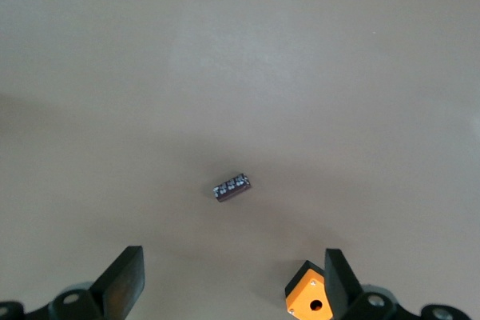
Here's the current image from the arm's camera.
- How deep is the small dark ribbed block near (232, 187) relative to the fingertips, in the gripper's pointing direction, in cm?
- about 37.6 centimetres
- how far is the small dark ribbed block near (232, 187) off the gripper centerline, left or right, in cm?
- 3.1 centimetres to the left
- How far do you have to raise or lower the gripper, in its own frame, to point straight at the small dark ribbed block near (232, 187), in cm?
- 6.1 centimetres down
